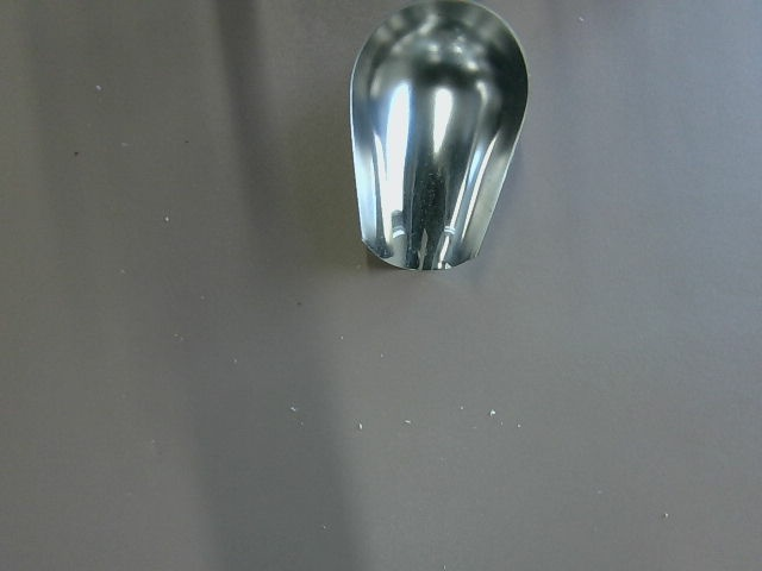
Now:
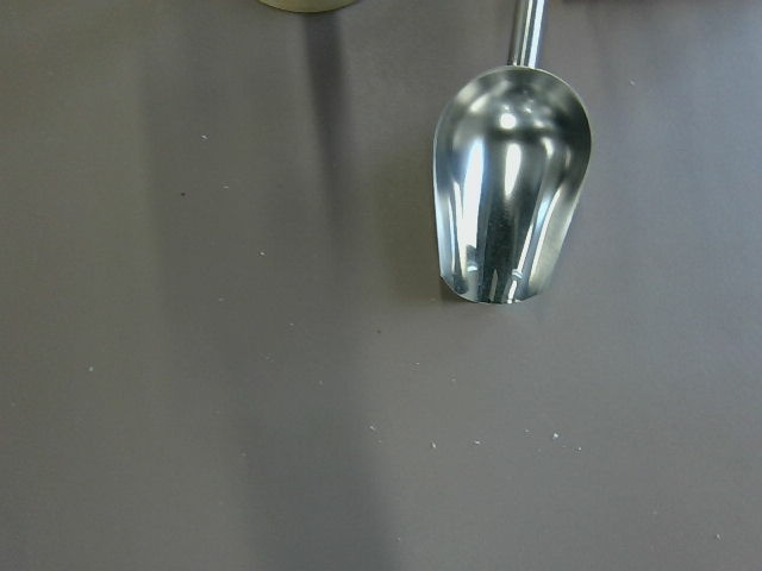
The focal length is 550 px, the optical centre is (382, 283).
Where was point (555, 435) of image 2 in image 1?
[492, 412]
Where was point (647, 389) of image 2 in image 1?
[592, 361]
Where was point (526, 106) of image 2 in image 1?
[457, 45]
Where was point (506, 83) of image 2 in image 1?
[434, 18]
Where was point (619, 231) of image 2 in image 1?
[564, 188]
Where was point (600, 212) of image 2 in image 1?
[543, 167]
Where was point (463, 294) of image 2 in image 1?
[390, 259]
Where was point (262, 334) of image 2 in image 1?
[170, 309]
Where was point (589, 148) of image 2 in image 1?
[526, 91]
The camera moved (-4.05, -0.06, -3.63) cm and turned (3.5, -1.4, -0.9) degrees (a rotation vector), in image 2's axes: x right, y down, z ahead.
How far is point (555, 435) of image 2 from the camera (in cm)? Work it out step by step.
Match in image 1: (492, 412)
Lens distortion: small
With the camera's turn undone = (492, 412) rotated by (-3.5, 1.4, 0.9) degrees = (506, 451)
Disparity in x = 506 - 555 = -49 px
Pixels from centre = 506 - 382 = 124 px
Depth = (focal length * move right - pixels from centre * move ahead) / disparity = (550 * (-4.05) - 124 * (-3.63)) / (-49) = (-2227.5 - (-450.12)) / (-49) = -1777.38 / (-49) = 36.3 cm
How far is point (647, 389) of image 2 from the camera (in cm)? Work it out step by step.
Match in image 1: (592, 361)
Lens distortion: small
With the camera's turn undone = (592, 361) rotated by (-3.5, 1.4, 0.9) degrees = (608, 400)
Disparity in x = 608 - 647 = -39 px
Pixels from centre = 608 - 382 = 226 px
Depth = (focal length * move right - pixels from centre * move ahead) / disparity = (550 * (-4.05) - 226 * (-3.63)) / (-39) = (-2227.5 - (-820.38)) / (-39) = -1407.12 / (-39) = 36.1 cm
